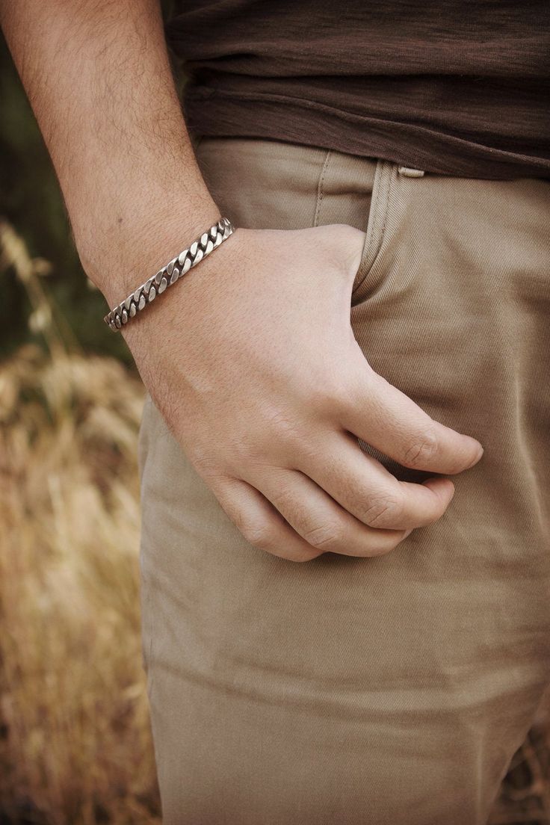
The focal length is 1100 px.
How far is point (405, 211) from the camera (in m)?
0.455
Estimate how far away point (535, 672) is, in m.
0.501
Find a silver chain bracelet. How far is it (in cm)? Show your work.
Pixel: (169, 274)
Opposite edges: (108, 325), (230, 223)
Size in pixels = √((230 − 108)² + (325 − 223)²) = 159 px
Actual size ≈ 6.5 cm
Depth = focal length × actual size ÷ size in pixels = 1100 × 6.5 ÷ 159 = 45.0 cm
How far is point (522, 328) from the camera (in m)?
0.462
